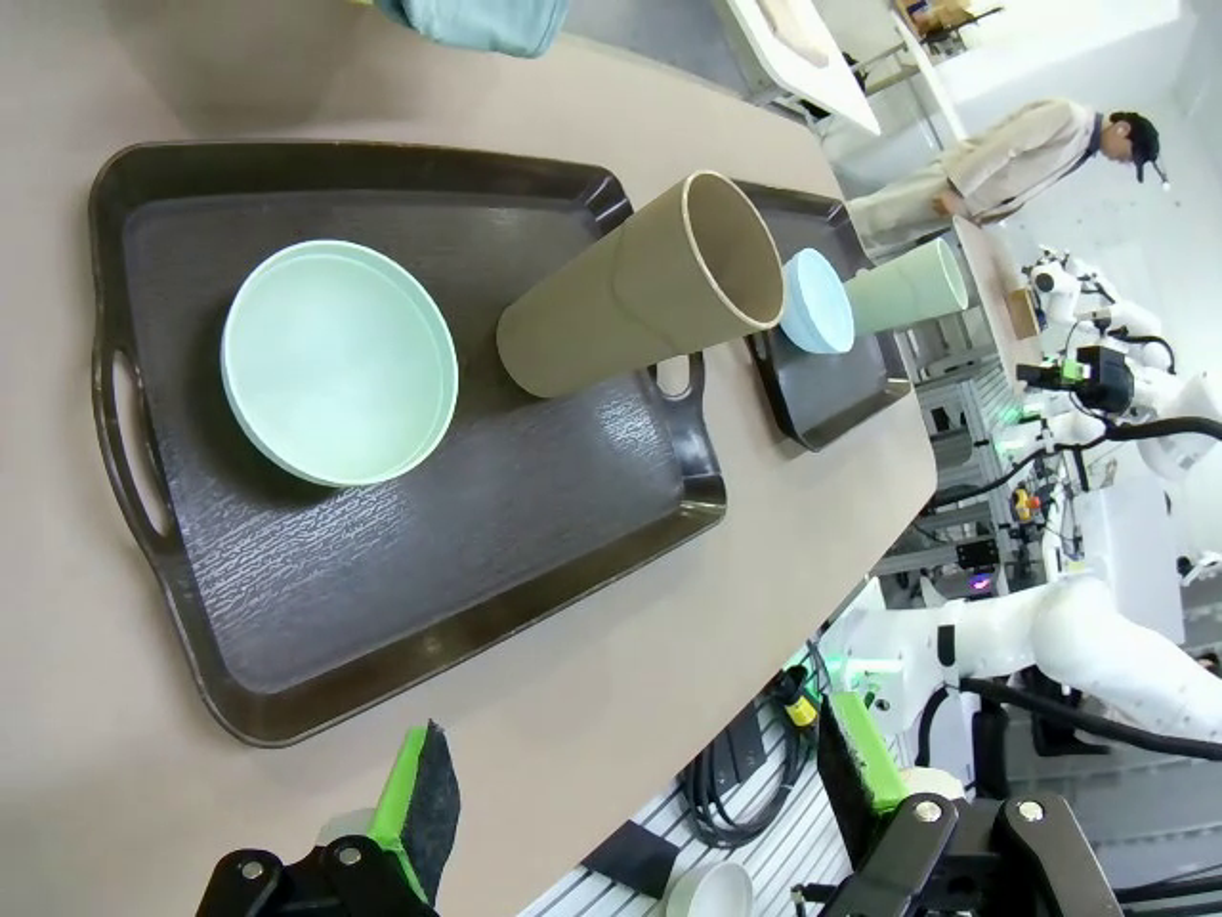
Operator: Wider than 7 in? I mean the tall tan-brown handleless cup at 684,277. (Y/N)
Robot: N
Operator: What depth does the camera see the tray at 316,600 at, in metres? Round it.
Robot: 0.31 m
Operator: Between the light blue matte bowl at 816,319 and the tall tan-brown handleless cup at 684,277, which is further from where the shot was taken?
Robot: The light blue matte bowl
